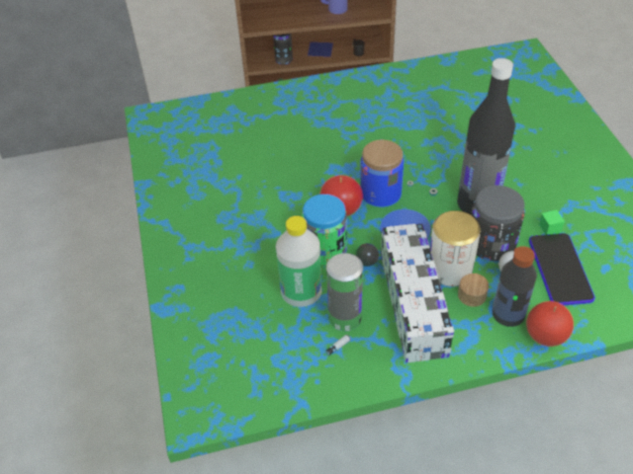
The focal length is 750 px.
Q: Please tell me the depth of the jar at 382,173 as seen from the camera. (in feet) Number only.
A: 4.3
Q: depth of the cylinder at 473,289
(in feet) Number only.
A: 3.9
Q: Tell me the distance from the viewpoint to the bottle at 514,288. (in feet) Number only.
A: 3.7
Q: Compute the depth of the point at 341,327 in camera coordinates. (in feet) Number only.
A: 3.9
